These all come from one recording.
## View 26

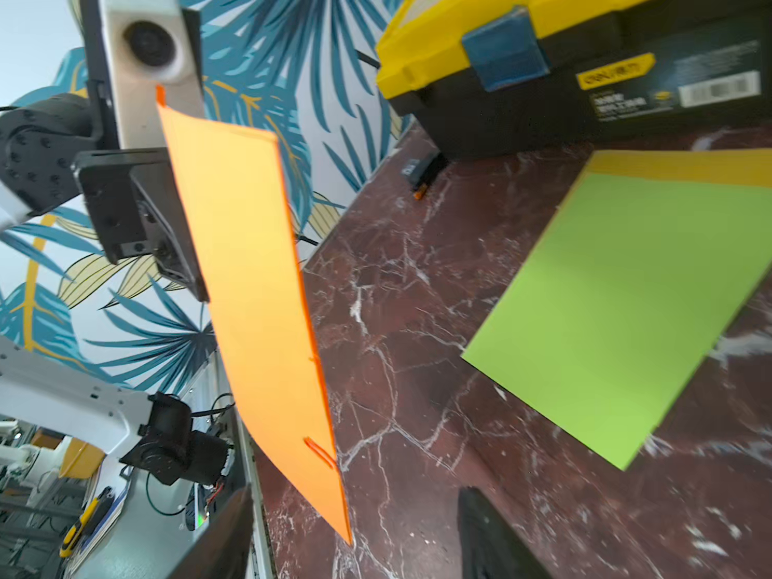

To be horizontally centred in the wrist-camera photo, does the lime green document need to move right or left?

Left

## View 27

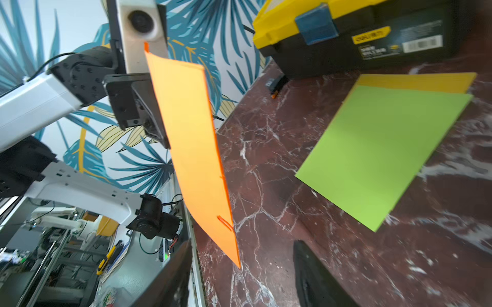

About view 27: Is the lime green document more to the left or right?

Right

